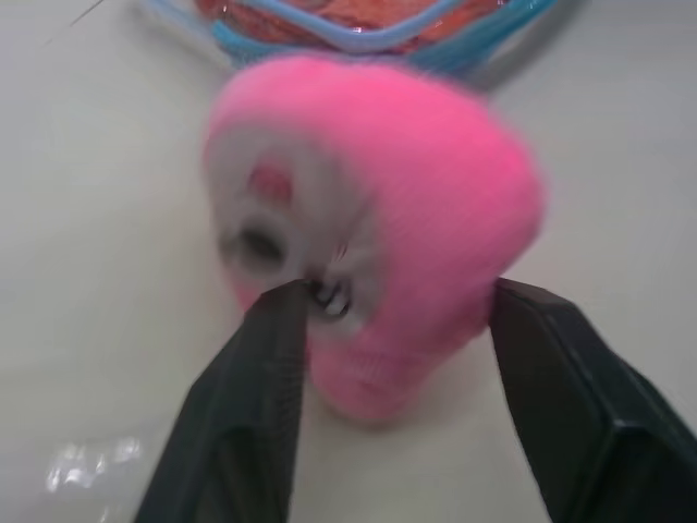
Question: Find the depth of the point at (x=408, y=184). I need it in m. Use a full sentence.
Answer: The distance between the lens and the point at (x=408, y=184) is 0.078 m.

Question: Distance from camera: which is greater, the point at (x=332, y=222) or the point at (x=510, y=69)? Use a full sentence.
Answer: As for the point at (x=332, y=222) and the point at (x=510, y=69), the farther away is the point at (x=510, y=69).

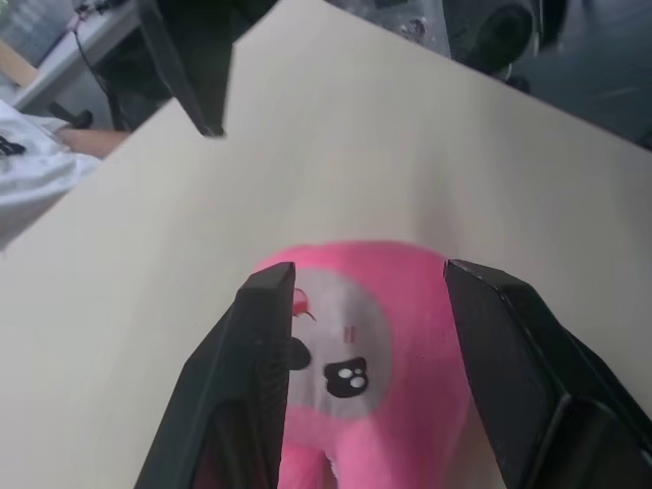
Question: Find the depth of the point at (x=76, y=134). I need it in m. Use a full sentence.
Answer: The distance between the lens and the point at (x=76, y=134) is 0.800 m.

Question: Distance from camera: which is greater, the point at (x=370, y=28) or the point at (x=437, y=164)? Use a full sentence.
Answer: As for the point at (x=370, y=28) and the point at (x=437, y=164), the farther away is the point at (x=370, y=28).

